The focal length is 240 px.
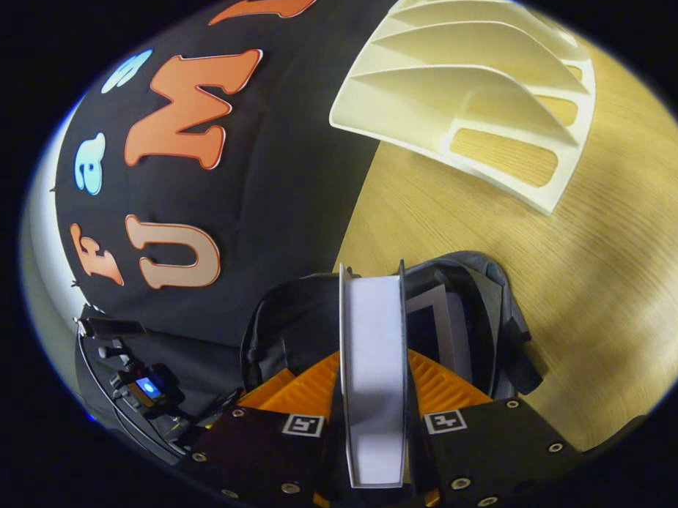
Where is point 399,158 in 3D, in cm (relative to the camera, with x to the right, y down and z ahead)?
(12.5, -23.3, 45.2)

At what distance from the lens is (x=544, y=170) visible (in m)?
0.148

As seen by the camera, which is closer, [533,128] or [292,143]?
[533,128]

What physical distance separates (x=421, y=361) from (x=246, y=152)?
563 mm

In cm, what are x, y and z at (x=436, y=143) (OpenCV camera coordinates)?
(14.1, -19.1, 29.4)

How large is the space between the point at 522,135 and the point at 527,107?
46 mm

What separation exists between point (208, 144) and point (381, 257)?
49.6 centimetres

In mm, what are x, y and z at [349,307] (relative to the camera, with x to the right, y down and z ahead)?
(6, 36, 136)

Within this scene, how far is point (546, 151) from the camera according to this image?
0.141 meters

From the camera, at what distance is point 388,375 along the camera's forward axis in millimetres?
113

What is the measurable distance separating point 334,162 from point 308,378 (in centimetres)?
57.7

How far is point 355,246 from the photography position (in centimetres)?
64.3

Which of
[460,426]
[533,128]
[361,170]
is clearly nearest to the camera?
[460,426]

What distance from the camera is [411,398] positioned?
85 millimetres

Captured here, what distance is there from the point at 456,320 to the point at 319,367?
0.452 feet

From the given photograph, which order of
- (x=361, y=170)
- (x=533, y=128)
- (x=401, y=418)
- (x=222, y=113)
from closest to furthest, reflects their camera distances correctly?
(x=401, y=418) < (x=533, y=128) < (x=222, y=113) < (x=361, y=170)

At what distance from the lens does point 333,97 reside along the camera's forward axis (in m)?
0.445

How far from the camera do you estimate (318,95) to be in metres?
0.430

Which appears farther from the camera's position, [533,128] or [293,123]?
[293,123]

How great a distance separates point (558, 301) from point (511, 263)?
0.072 m

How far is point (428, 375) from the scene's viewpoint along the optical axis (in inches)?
4.02

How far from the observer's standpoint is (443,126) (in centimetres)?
27.8

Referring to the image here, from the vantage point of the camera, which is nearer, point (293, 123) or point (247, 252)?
point (293, 123)
